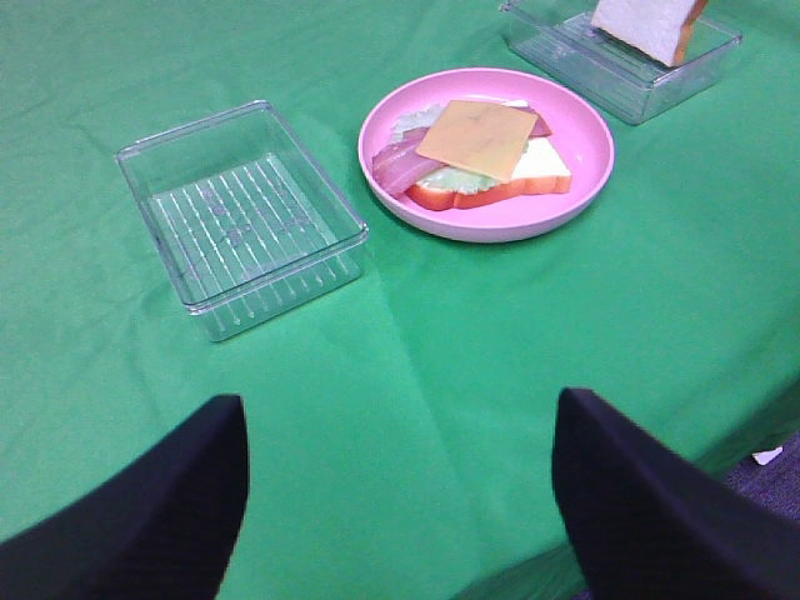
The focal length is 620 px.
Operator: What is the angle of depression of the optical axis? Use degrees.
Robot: 52
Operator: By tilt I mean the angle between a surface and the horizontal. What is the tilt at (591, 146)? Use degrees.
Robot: 42
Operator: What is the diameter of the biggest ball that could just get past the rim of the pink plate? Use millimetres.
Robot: 187
